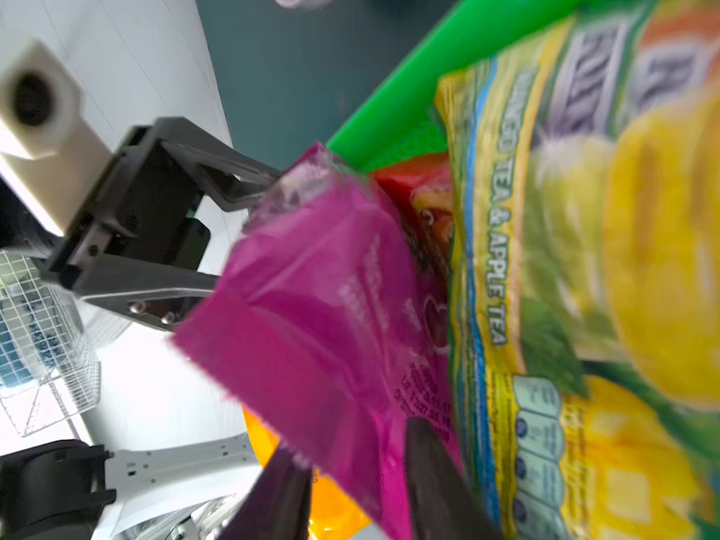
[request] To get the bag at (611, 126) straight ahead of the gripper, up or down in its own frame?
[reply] up
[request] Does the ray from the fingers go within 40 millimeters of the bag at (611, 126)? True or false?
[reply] false
